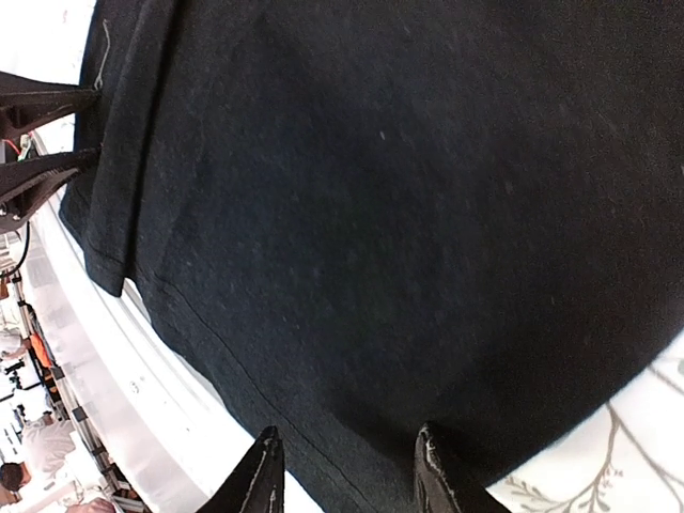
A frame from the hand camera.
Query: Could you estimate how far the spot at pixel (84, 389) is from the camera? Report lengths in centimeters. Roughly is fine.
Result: About 42 centimeters.
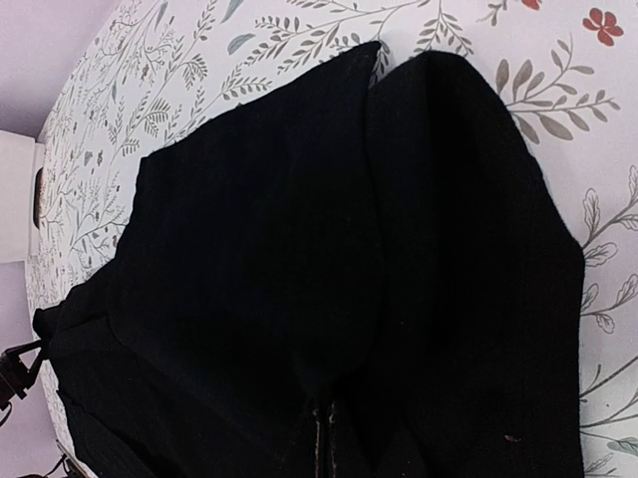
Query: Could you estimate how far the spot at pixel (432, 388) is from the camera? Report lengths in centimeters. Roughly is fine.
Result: About 11 centimeters.
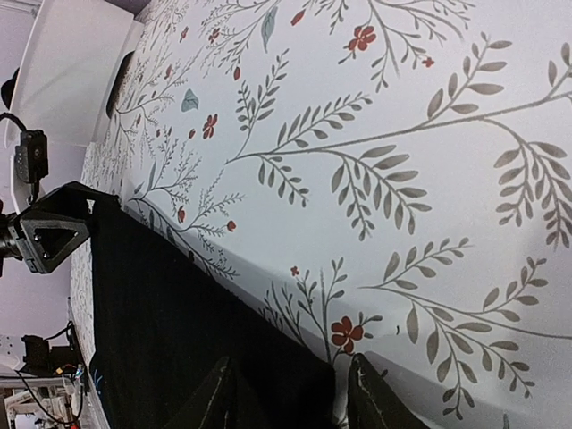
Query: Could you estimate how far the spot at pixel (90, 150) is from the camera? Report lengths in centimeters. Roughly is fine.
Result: About 54 centimeters.
